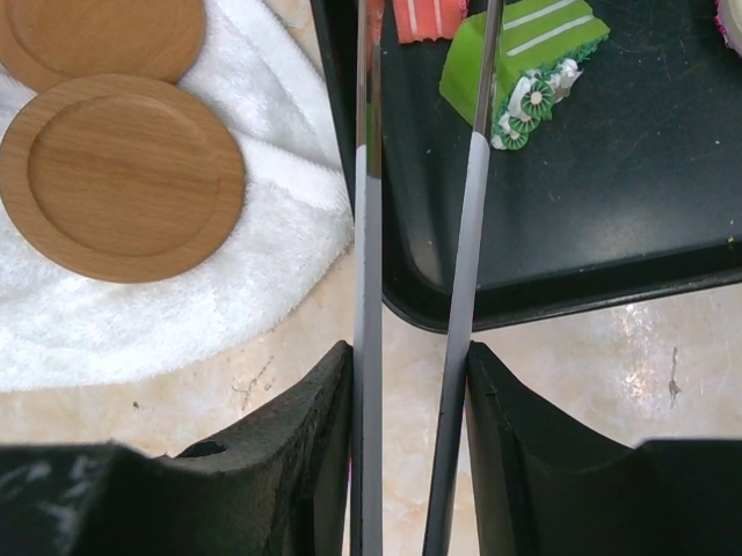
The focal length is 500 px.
Depth-wise, along the approach, the black tray at x=706, y=176 lies in front of the fingers by 9 centimetres.
Measured sideways from the fingers, the position of the black tray at x=706, y=176 is 12 centimetres to the right.
